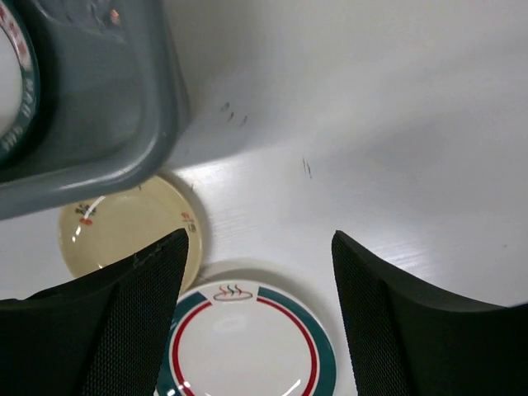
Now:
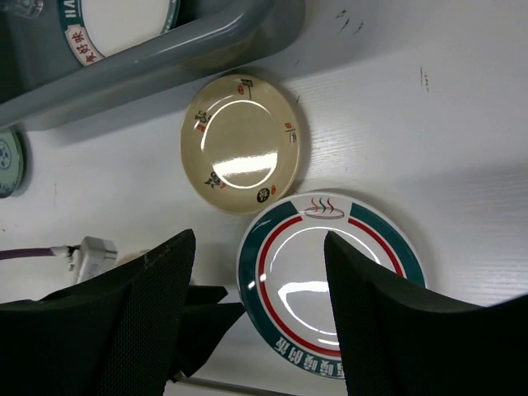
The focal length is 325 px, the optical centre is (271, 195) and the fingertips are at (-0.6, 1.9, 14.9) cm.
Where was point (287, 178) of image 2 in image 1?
[192, 268]
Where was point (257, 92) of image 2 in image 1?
[147, 186]
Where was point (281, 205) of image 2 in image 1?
[189, 296]
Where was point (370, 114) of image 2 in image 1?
[264, 198]
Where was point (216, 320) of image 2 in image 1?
out of view
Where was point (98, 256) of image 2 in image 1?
out of view
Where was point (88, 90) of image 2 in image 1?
out of view
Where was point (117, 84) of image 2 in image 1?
out of view
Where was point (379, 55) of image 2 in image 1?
[266, 146]
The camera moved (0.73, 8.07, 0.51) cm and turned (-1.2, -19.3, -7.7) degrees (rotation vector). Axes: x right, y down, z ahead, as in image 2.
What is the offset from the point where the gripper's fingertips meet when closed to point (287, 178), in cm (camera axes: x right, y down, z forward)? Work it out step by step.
Same point in image 1: (192, 268)
Lens distortion: small
With the camera's turn undone = (192, 268) rotated by (1.2, 19.3, 7.7) degrees = (295, 255)
Shift in y = 255 - 178 = 77 px
Pixels from centre = 255 - 195 = 60 px
Depth = (focal length * move down - pixels from centre * move ahead) / shift = (325 * 8.07 - 60 * 0.51) / 77 = (2622.75 - 30.6) / 77 = 2592.15 / 77 = 33.7 cm
Right of the camera = (x - centre x) * depth / focal length = (287 - 271) * 33.7 / 325 = 1.7 cm
Down from the camera = (y - centre y) * depth / focal length = (178 - 195) * 33.7 / 325 = -1.8 cm
From the fingertips = (right, down, depth) - fingertips = (1.7, -1.8, 33.7) - (-0.6, 1.9, 14.9) = (2.3, -3.7, 18.8) cm
If I closed now, would that point be between the fingertips? no
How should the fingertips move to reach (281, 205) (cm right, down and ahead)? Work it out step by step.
Same point in image 1: (189, 296)
Lens distortion: small
With the camera's turn undone = (189, 296) rotated by (1.2, 19.3, 7.7) degrees = (288, 281)
Shift in y = 281 - 205 = 76 px
Pixels from centre = 281 - 195 = 86 px
Depth = (focal length * move down - pixels from centre * move ahead) / shift = (325 * 8.07 - 86 * 0.51) / 76 = (2622.75 - 43.86) / 76 = 2578.89 / 76 = 33.9 cm
Right of the camera = (x - centre x) * depth / focal length = (281 - 271) * 33.9 / 325 = 1.0 cm
Down from the camera = (y - centre y) * depth / focal length = (205 - 195) * 33.9 / 325 = 1.0 cm
From the fingertips = (right, down, depth) - fingertips = (1.0, 1.0, 33.9) - (-0.6, 1.9, 14.9) = (1.6, -0.9, 19.0) cm
If I closed now, would that point be between the fingertips? no
